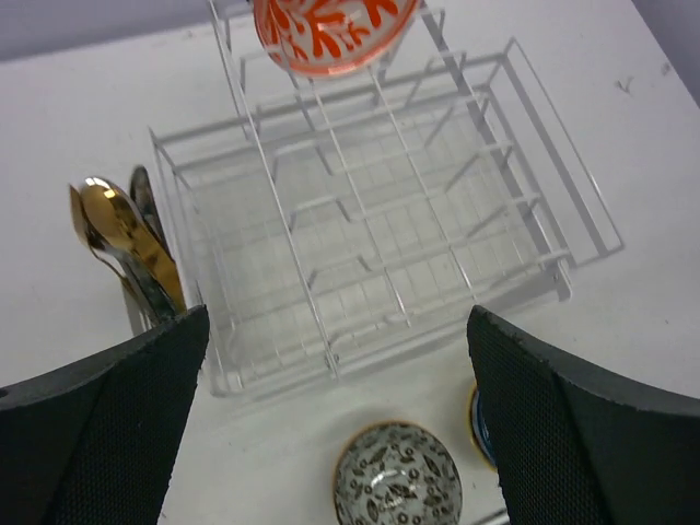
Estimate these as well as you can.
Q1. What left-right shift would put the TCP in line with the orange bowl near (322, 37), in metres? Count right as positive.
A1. -0.016

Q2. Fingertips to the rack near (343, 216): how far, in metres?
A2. 0.389

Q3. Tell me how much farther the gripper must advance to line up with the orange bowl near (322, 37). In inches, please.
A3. 9.8

